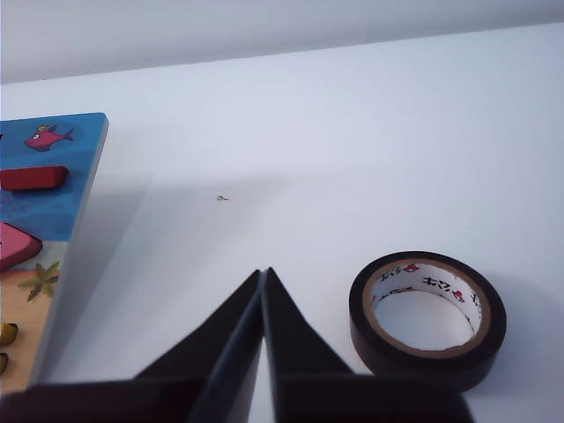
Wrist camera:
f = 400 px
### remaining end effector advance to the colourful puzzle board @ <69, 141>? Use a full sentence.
The forward distance from the fingertips along the gripper's pointing direction to the colourful puzzle board @ <69, 141> is 5.0 in.

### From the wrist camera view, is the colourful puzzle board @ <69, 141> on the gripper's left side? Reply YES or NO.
YES.

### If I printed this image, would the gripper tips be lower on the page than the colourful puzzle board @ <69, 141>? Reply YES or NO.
YES.

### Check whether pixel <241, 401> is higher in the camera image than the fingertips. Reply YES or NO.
NO.

